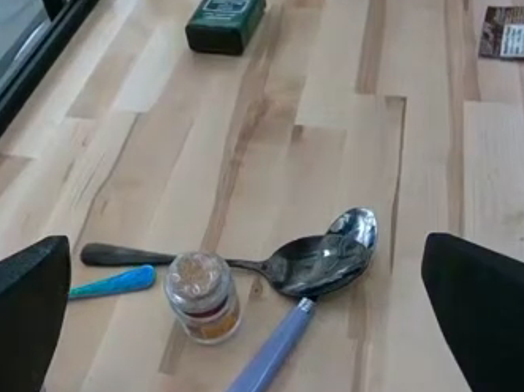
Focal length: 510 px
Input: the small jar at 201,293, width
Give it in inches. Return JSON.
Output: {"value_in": 1.5}
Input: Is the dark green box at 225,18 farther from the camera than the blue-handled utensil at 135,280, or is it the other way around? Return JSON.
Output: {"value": "dark green box"}
